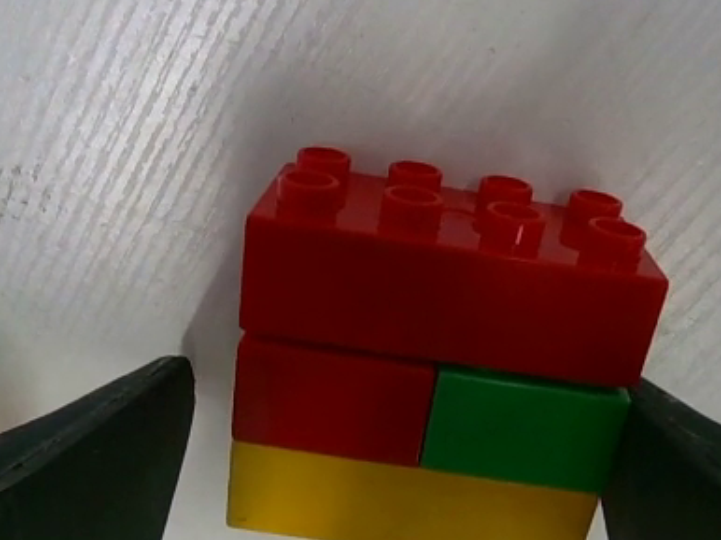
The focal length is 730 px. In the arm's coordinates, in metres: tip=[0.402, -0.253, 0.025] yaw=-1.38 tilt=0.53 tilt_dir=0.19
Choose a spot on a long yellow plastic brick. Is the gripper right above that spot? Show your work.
Long yellow plastic brick: pixel (282, 492)
Spot straight below the gripper: (383, 376)
Offset right in the picture ~ -0.016 m
Offset up in the picture ~ -0.010 m
Picture right, in the arm's axes = (cos(yaw), sin(yaw)) = (cos(-1.38), sin(-1.38)) = (0.190, -0.982)
Picture up, in the arm's axes = (-sin(yaw), cos(yaw)) = (0.982, 0.190)
Move = offset right * picture right + offset up * picture up = -0.016 * (0.190, -0.982) + (-0.010) * (0.982, 0.190) = (-0.013, 0.014) m
Goal = tip + move = (0.402, -0.253) + (-0.013, 0.014) = (0.389, -0.239) m
Distance to move = sqrt((-0.013)**2 + 0.014**2) = 0.019 m
Lined up (within 0.02 m)? 0.019 < 0.02, so yes
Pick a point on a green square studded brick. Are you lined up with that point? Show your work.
Green square studded brick: pixel (495, 426)
Spot straight below the gripper: (383, 376)
Offset right in the picture ~ 0.020 m
Offset up in the picture ~ 0.004 m
Picture right, in the arm's axes = (cos(yaw), sin(yaw)) = (cos(-1.38), sin(-1.38)) = (0.190, -0.982)
Picture up, in the arm's axes = (-sin(yaw), cos(yaw)) = (0.982, 0.190)
Move = offset right * picture right + offset up * picture up = 0.020 * (0.190, -0.982) + 0.004 * (0.982, 0.190) = (0.008, -0.019) m
Goal = tip + move = (0.402, -0.253) + (0.008, -0.019) = (0.410, -0.272) m
Distance to move = sqrt(0.008**2 + (-0.019)**2) = 0.021 m
Lined up (within 0.02 m)? 0.021 >= 0.02, so no
